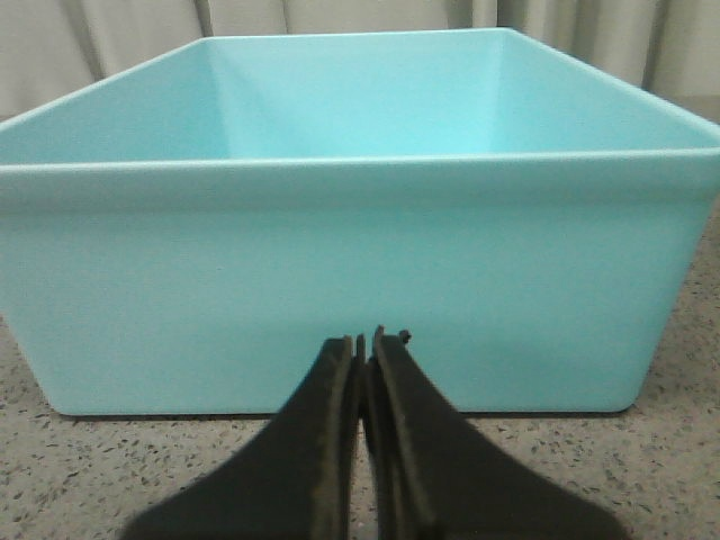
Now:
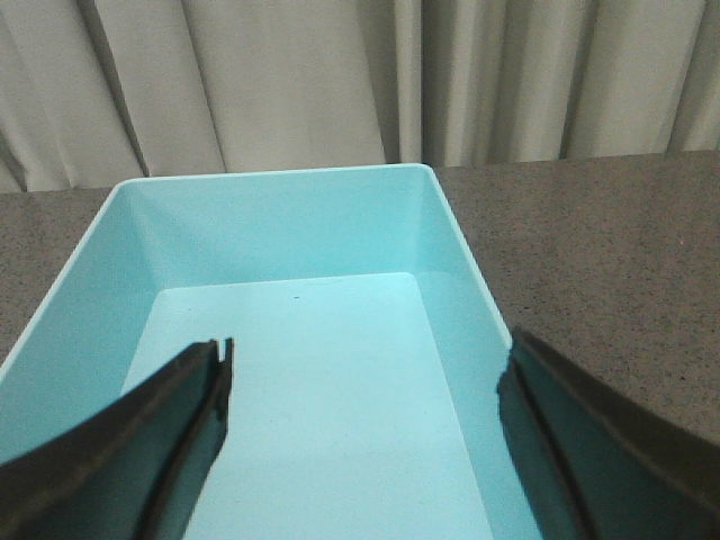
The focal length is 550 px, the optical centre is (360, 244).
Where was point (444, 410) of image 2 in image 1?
hidden
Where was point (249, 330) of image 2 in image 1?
hidden
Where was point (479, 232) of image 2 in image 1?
hidden
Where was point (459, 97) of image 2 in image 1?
[537, 27]
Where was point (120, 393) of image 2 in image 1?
hidden
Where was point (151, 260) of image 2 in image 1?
[228, 124]
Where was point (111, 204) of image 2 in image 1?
[197, 44]
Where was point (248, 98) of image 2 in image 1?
[326, 21]
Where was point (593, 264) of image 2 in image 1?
hidden
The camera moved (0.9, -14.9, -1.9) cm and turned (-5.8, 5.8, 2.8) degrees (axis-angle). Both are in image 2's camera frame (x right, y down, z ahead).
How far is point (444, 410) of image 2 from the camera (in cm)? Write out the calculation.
Match in image 1: hidden, so can't triangulate
Depth by eye ≈ 35.4 cm
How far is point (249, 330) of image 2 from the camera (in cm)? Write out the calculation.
Match in image 1: hidden, so can't triangulate
Depth by eye ≈ 42.2 cm
